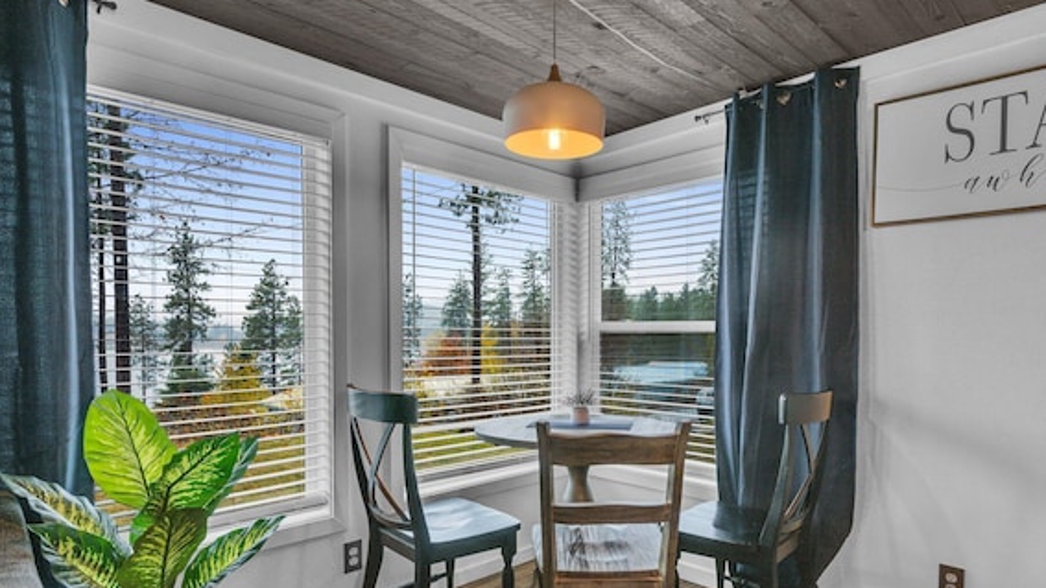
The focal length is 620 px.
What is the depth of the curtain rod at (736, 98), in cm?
288.3
